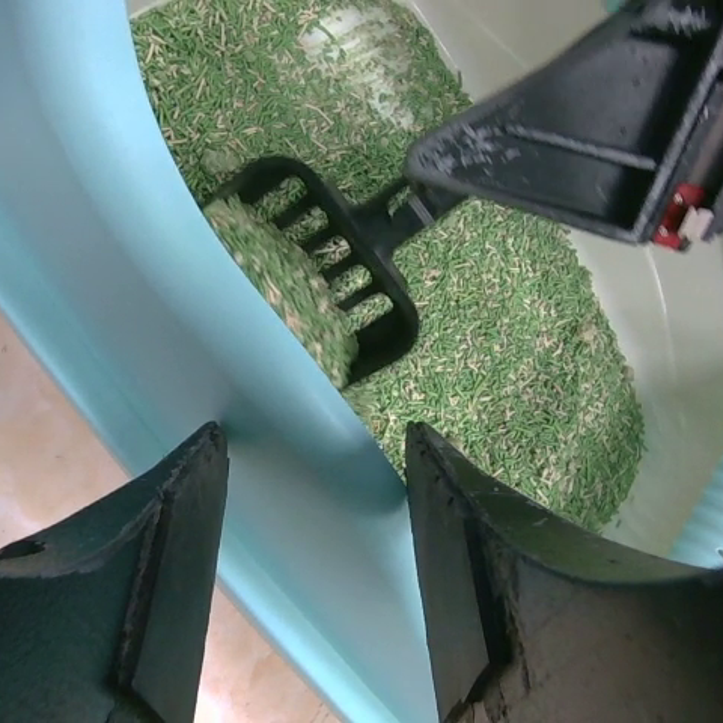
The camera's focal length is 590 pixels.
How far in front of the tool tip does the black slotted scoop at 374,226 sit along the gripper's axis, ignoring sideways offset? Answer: 10.4 cm more.
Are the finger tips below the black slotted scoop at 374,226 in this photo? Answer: Yes.
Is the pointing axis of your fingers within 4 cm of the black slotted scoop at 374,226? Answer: yes
